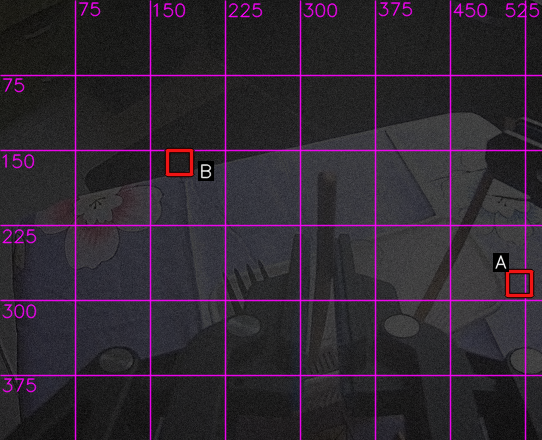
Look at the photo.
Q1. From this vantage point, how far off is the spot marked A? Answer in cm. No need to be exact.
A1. 34 cm

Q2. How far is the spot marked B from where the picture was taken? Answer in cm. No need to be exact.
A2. 143 cm

